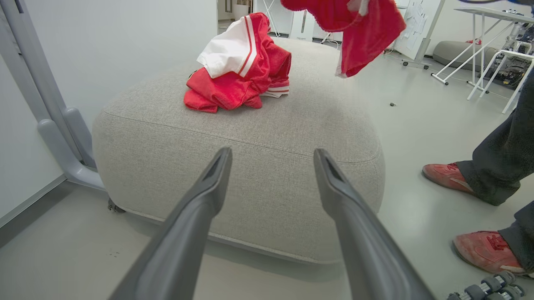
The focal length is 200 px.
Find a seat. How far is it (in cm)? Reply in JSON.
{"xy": [250, 166], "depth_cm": 30.9}
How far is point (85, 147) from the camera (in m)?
0.57
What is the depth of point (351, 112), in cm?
38.7
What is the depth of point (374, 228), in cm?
6.4
